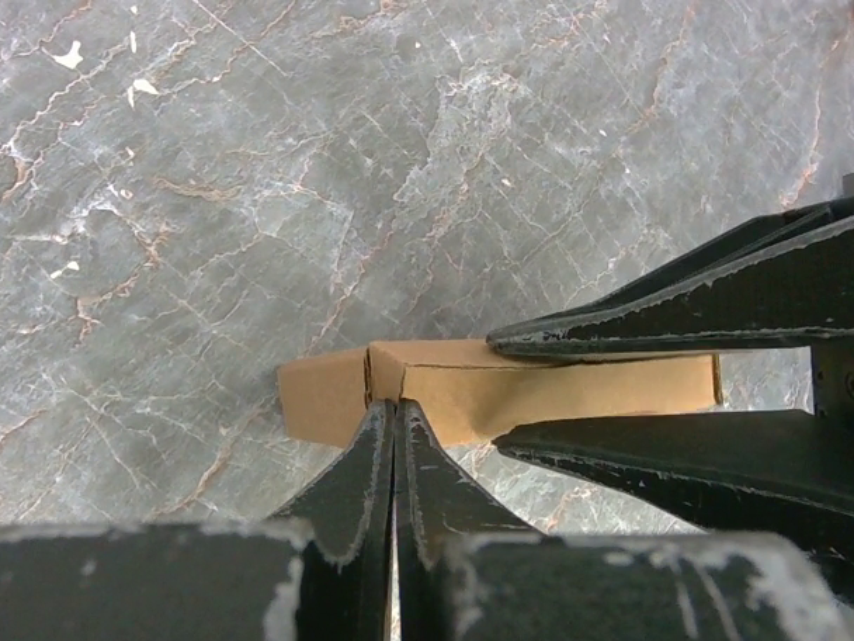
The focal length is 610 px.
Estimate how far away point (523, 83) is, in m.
0.298
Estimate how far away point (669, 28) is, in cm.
35.3
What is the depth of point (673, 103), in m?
0.345
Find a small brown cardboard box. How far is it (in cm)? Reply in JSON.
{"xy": [482, 392], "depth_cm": 15.8}
